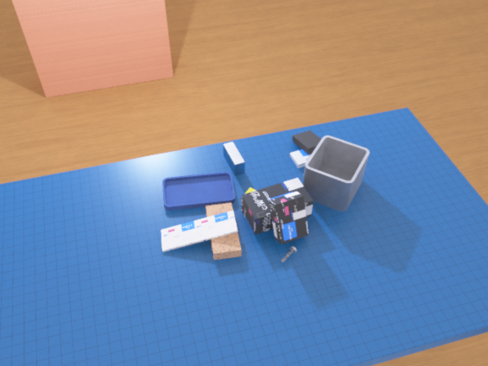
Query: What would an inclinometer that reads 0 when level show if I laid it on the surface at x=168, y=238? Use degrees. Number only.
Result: 12
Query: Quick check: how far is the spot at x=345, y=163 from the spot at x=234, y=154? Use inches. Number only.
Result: 10
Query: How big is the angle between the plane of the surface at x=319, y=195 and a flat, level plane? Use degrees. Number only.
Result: 90
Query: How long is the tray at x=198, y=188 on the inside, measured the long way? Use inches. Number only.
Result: 6
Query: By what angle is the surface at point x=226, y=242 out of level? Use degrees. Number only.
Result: 0
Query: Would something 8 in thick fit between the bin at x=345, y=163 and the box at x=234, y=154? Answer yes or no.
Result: No
